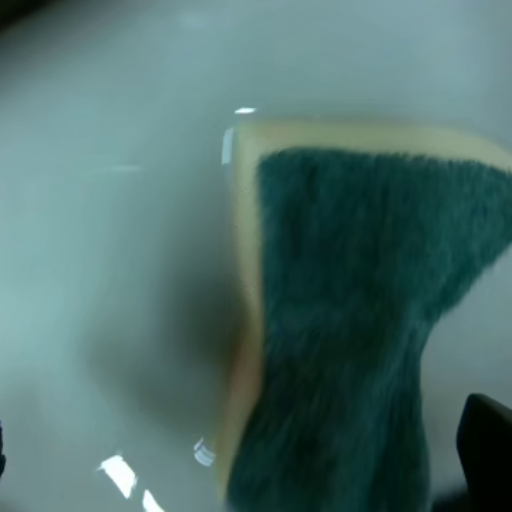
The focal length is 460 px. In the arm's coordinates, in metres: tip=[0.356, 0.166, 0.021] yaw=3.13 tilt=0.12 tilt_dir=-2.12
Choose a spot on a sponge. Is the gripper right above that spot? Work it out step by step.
Sponge: at (386, 206)
Spot straight below the gripper: (219, 347)
Error right in the image ≈ 0.037 m
Error up in the image ≈ 0.040 m
Image right, in the arm's axes = (cos(yaw), sin(yaw)) = (cos(3.13), sin(3.13)) = (-1.000, 0.012)
Image up, in the arm's axes = (-sin(yaw), cos(yaw)) = (-0.012, -1.000)
Move = error right · image right + error up · image up = 0.037 · (-1.000, 0.012) + 0.040 · (-0.012, -1.000) = (-0.037, -0.040) m
Goal = tip + move = (0.356, 0.166) + (-0.037, -0.040) = (0.319, 0.126) m
Length of the move = √((-0.037)² + (-0.040)²) = 0.054 m
Lined up (within 0.02 m)? 0.054 ≥ 0.02, so no
